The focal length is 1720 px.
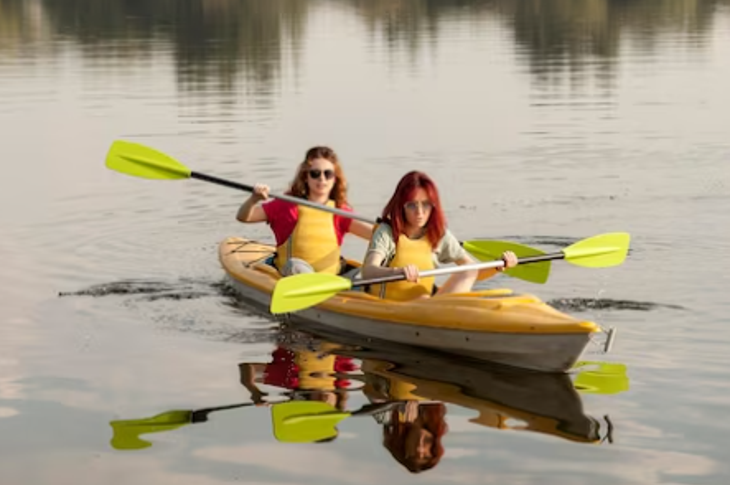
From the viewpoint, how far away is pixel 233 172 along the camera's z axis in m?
20.5

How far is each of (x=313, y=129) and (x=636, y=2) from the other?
40113 mm

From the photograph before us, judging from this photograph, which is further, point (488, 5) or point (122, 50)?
point (488, 5)

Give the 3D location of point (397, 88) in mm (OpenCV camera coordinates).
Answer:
(587, -2747, 30636)

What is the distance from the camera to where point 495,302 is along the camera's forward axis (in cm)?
1135

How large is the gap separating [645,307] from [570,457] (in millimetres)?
3799

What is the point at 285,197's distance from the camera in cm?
1310

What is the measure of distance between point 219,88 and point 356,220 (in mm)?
17773

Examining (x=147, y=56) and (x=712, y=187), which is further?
(x=147, y=56)

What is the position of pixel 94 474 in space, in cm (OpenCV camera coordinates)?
(-141, 121, 902)

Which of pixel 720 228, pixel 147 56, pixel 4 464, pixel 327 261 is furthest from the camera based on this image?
pixel 147 56

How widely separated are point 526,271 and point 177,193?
6.60 metres

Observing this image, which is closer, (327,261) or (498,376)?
(498,376)

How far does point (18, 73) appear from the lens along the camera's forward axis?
114ft

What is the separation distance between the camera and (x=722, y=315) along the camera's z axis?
1245cm

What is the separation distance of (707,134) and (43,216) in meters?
9.96

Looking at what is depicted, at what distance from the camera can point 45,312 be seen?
42.8ft

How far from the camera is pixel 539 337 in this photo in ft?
36.0

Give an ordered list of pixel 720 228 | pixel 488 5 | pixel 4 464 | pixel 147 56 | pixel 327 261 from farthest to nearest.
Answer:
pixel 488 5 → pixel 147 56 → pixel 720 228 → pixel 327 261 → pixel 4 464

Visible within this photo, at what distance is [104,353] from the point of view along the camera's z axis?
461 inches

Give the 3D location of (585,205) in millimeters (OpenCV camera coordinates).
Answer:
(2244, -378, 17536)

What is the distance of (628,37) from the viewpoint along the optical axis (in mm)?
42770

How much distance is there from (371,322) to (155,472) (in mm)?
3206
